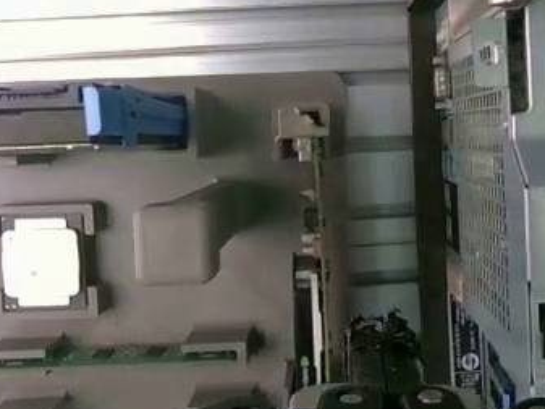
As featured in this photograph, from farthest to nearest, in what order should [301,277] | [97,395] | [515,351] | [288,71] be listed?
[97,395] > [288,71] > [301,277] > [515,351]

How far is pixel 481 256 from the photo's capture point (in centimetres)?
27.5

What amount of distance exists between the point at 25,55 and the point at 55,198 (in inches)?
3.38

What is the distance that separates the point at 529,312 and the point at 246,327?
8.17 inches

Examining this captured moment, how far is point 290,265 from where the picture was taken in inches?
14.98

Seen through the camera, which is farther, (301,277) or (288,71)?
(288,71)

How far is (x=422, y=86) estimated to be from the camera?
0.350 meters

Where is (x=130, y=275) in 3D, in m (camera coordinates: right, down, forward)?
(-0.082, 0.041, 0.388)

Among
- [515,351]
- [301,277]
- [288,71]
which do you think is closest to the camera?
[515,351]

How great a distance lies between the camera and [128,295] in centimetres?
38.9

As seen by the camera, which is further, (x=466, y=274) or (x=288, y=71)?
(x=288, y=71)

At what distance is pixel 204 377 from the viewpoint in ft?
1.279

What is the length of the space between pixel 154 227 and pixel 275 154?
14.5 cm

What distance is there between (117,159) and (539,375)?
262 mm

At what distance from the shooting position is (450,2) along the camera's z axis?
0.306 metres

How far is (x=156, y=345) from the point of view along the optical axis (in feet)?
1.268

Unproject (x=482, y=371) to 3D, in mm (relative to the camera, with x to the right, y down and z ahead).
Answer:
(121, 96, 362)

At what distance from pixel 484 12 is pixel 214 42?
19.0 centimetres

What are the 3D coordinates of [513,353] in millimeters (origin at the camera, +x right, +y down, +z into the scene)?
(89, 55, 231)

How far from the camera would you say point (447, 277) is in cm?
35.5

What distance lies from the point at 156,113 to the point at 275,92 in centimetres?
10.2

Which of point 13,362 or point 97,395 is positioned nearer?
point 13,362

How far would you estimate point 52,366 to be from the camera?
0.367 m
